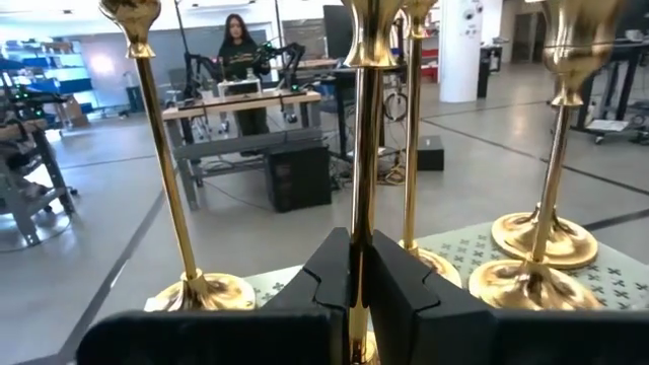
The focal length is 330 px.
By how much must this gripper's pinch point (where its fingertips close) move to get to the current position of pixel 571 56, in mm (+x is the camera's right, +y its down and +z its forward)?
(94, -74, 29)

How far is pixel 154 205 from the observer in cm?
290.4

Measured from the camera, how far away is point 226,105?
2.540m

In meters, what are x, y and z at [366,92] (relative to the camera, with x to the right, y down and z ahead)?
(0.010, -0.024, 0.084)

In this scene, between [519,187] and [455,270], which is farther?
[519,187]

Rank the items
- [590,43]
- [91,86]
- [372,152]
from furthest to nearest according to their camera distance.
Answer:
[91,86], [590,43], [372,152]

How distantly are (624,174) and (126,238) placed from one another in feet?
12.953

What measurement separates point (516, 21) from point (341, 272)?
691.9 centimetres

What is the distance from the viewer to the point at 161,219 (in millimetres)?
2612

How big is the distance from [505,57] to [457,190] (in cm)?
428.8

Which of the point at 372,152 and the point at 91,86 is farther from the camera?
the point at 91,86

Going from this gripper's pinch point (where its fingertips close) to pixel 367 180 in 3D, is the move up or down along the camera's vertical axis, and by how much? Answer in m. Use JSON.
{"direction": "up", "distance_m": 0.020}

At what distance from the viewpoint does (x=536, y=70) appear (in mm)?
5633

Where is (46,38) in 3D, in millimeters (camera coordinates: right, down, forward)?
(-4089, -2144, 4729)

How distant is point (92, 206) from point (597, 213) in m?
4.076

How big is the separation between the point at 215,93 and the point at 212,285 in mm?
2878

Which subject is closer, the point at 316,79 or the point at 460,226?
the point at 460,226

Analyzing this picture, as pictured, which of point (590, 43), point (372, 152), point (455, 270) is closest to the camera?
point (372, 152)

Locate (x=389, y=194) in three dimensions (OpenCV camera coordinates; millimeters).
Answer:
(520, 72, 2739)

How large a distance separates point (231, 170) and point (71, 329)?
61.11 inches

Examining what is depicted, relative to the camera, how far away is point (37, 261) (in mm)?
2207

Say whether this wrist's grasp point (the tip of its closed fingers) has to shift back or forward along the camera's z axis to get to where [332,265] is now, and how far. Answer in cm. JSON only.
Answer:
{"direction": "back", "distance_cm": 3.2}

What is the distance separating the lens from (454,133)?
4.118 m

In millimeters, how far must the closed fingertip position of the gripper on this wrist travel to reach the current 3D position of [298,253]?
1982

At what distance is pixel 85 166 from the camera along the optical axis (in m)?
4.159

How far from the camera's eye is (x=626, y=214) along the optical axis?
7.076ft

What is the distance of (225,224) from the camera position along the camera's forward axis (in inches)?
97.48
